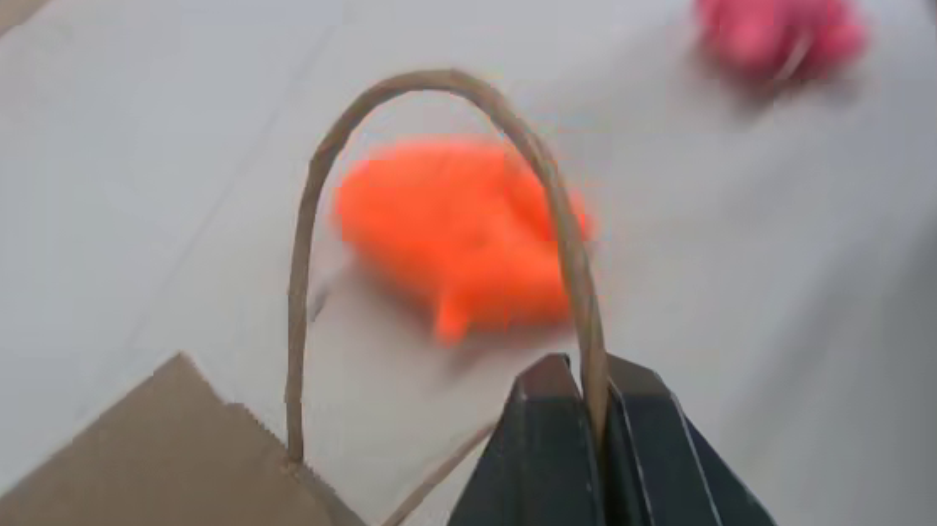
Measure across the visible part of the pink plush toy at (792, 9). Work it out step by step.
Real span: about 8.5 cm
Edge pixels: (700, 16), (852, 5)
Apparent span = sqrt((852 - 700)^2 + (16 - 5)^2) = 152 px
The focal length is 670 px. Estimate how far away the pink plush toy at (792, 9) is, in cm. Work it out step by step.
Depth = focal length * real span / apparent span = 670 * 8.5 / 152 = 37.5 cm
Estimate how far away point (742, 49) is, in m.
0.377
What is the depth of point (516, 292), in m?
0.255
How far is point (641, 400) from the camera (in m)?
0.074
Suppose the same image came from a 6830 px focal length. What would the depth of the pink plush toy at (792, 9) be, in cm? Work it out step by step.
Depth = focal length * real span / apparent span = 6830 * 8.5 / 152 = 381.9 cm
